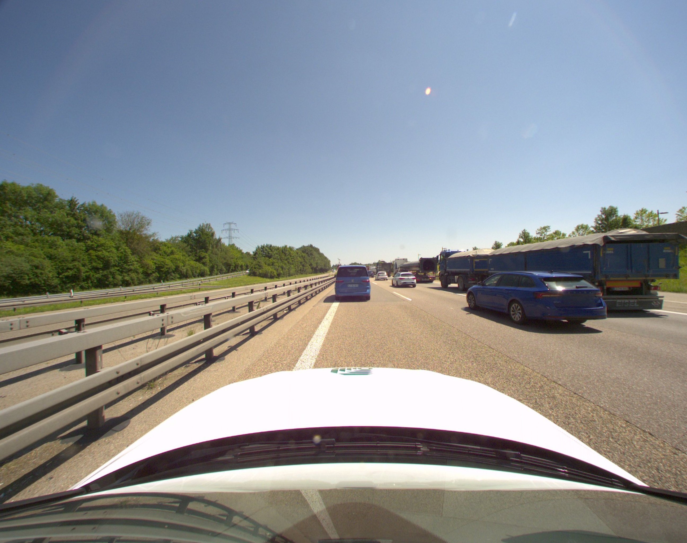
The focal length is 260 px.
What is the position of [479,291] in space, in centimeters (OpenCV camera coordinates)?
(471, 75, 924)

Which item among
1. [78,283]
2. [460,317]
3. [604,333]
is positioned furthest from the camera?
[78,283]

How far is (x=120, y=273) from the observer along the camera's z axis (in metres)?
44.2

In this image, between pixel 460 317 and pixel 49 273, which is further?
pixel 49 273

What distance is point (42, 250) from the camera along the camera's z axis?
3305 cm

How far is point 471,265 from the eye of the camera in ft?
56.3

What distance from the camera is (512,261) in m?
12.8

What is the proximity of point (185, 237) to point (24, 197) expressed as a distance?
4412 cm

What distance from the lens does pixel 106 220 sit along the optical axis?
42680 mm

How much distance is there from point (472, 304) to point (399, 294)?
23.6 feet

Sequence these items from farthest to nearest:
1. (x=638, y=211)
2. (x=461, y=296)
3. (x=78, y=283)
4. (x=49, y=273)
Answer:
(x=638, y=211) → (x=78, y=283) → (x=49, y=273) → (x=461, y=296)

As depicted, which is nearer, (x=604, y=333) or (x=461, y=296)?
(x=604, y=333)

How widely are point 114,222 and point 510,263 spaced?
57112mm

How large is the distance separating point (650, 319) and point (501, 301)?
158 inches

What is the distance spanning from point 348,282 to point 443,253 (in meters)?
13.1

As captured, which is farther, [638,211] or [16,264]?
[638,211]

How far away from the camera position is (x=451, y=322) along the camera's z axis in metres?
7.36

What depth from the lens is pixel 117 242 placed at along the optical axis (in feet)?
147

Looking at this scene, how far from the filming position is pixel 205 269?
76584mm

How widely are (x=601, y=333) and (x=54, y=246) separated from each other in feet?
176

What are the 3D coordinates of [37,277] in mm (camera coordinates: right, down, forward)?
(-36579, 823, 30278)

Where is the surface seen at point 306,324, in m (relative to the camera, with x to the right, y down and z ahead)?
(-1.21, 1.56, 7.44)

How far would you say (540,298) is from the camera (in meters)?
6.35
